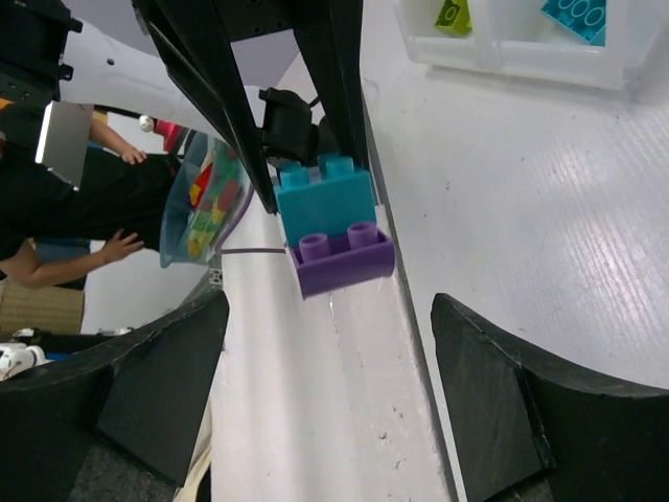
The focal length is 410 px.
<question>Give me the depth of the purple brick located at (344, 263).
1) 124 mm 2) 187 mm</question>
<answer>1)</answer>
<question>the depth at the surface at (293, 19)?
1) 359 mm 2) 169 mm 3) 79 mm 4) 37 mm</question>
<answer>2)</answer>
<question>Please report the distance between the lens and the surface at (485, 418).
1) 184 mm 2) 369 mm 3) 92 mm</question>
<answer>3)</answer>
